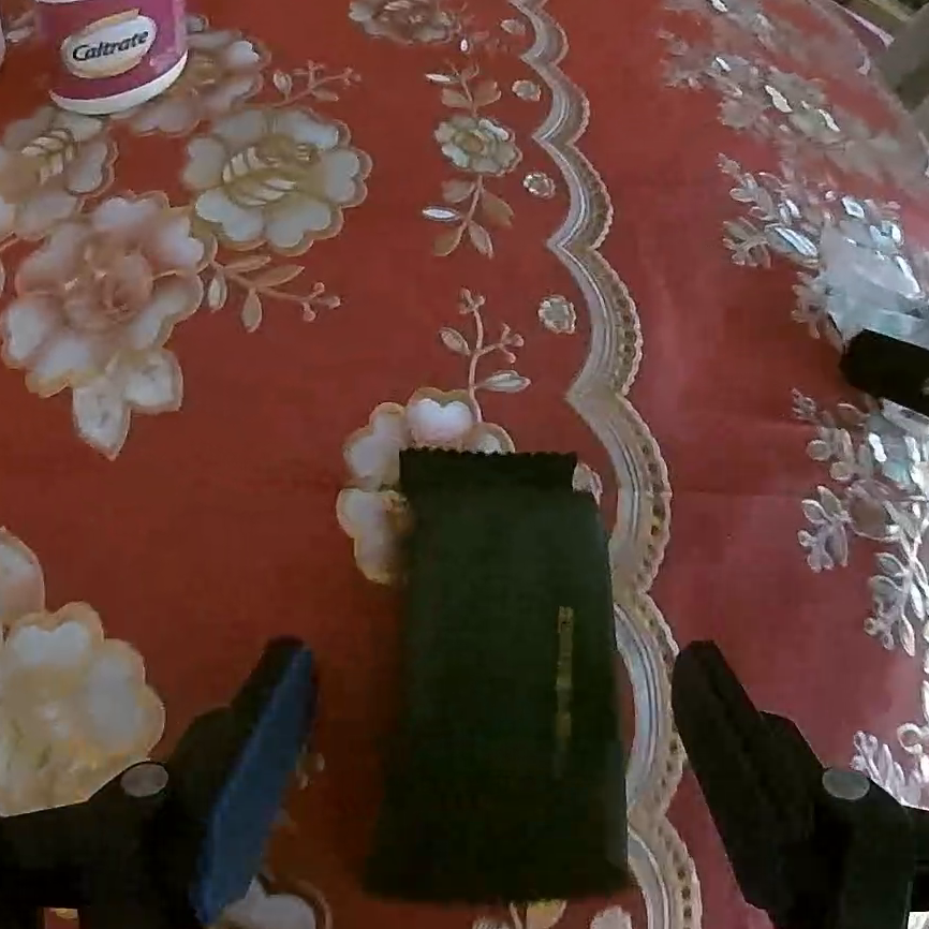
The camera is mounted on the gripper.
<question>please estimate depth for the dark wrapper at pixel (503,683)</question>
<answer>about 12.3 cm</answer>
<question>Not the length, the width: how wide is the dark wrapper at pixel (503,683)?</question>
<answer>about 4.4 cm</answer>
